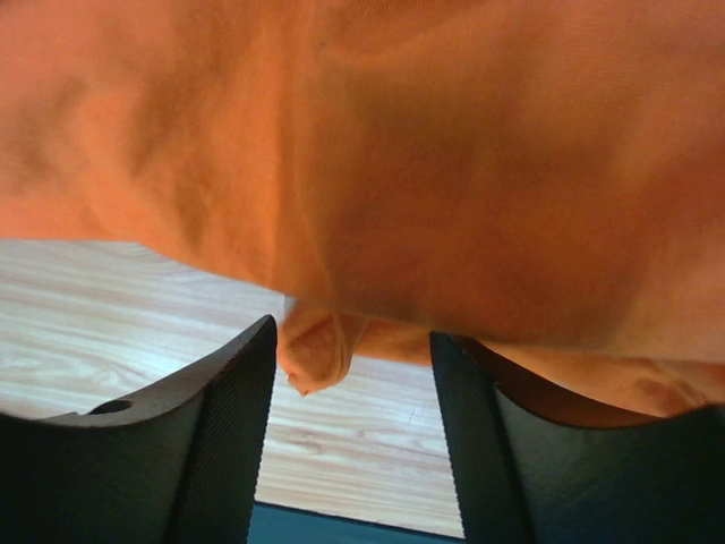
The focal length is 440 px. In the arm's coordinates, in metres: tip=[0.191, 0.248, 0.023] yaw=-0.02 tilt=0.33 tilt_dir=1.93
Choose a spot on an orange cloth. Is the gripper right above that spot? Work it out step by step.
Orange cloth: at (492, 170)
Going straight down, the gripper lands at: (354, 330)
Gap right in the picture ≈ 0.036 m
Gap up in the picture ≈ 0.059 m
Picture right, in the arm's axes = (cos(yaw), sin(yaw)) = (cos(-0.02), sin(-0.02)) = (1.000, -0.020)
Picture up, in the arm's axes = (-sin(yaw), cos(yaw)) = (0.020, 1.000)
Move = gap right * picture right + gap up * picture up = 0.036 * (1.000, -0.020) + 0.059 * (0.020, 1.000) = (0.037, 0.058) m
New position = tip + move = (0.191, 0.248) + (0.037, 0.058) = (0.228, 0.306) m
Distance to move = sqrt(0.037^2 + 0.058^2) = 0.069 m
Lined up (within 0.02 m)? 0.069 >= 0.02, so no
